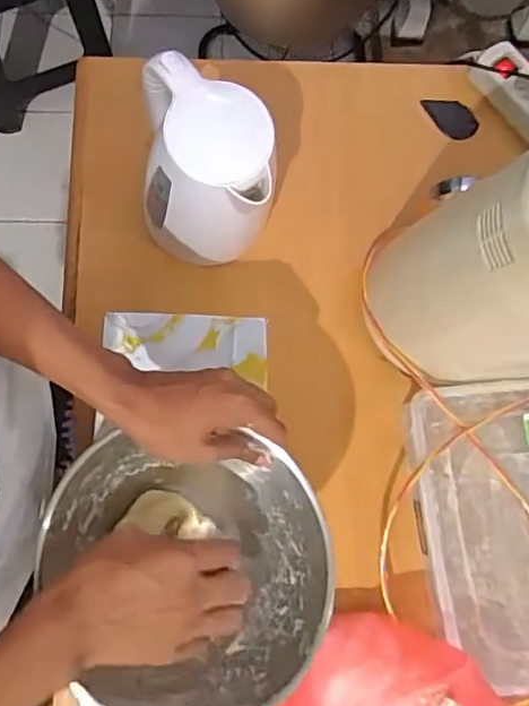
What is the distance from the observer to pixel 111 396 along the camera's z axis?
464 millimetres

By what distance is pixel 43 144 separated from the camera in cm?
150.1

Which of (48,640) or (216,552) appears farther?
(216,552)

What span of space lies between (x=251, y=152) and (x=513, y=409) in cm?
39.6

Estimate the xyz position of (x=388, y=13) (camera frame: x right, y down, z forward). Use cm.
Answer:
(30.0, -83.3, 148.4)

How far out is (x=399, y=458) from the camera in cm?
77.7

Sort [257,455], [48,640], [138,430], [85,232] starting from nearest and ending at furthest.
[48,640], [138,430], [257,455], [85,232]

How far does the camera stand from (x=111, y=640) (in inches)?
17.97

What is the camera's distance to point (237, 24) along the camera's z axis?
60.45 inches

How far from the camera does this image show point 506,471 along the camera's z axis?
0.727 m

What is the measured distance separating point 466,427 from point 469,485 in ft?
0.192

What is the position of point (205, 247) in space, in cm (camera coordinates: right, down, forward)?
(-6.9, -12.4, 71.1)

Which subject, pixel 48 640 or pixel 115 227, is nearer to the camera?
pixel 48 640

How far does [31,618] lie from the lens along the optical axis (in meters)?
0.434

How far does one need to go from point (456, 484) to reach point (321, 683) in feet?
0.753

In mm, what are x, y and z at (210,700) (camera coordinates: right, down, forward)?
(-45, 252, 528)

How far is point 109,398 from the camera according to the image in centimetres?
46.4

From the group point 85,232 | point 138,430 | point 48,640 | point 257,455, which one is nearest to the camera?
point 48,640

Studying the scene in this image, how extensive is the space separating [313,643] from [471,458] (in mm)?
291

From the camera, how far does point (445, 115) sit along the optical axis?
2.752 feet

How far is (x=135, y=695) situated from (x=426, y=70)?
0.757 metres

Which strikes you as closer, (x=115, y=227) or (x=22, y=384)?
(x=22, y=384)

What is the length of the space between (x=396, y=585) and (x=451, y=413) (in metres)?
0.199
